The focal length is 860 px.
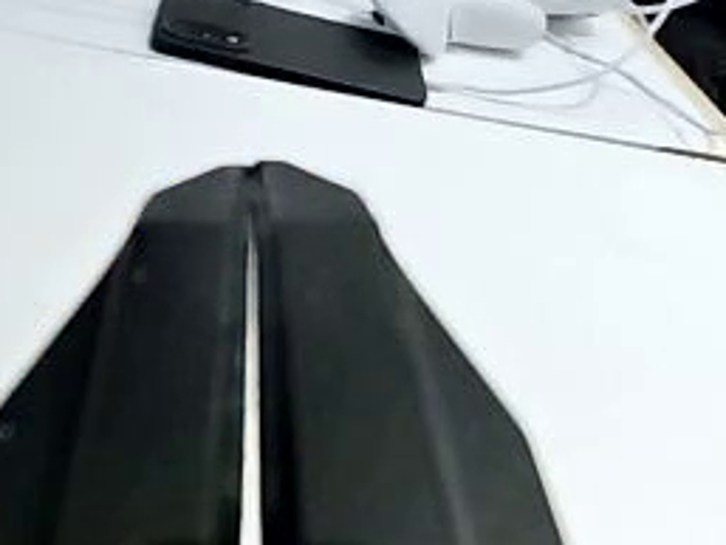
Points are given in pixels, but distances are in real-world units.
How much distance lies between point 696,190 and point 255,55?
10.04 inches

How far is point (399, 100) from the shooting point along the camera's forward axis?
47.6cm

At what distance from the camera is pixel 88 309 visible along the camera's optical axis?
70 millimetres

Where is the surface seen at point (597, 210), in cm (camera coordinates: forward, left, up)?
(45.8, -11.7, 3.3)

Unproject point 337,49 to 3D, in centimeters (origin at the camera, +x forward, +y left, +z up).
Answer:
(49.1, 1.4, 13.0)

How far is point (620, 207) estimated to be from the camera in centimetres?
46.8

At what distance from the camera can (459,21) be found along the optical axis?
53.3 centimetres

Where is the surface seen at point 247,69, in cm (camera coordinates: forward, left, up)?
(45.2, 6.2, 11.0)

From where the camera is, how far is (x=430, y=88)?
50.3 centimetres

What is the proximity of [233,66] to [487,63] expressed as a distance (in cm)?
18.1

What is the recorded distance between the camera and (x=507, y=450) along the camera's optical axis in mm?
68

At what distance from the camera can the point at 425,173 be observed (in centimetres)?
43.2

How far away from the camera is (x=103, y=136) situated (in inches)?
14.52

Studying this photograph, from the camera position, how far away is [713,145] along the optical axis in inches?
22.23
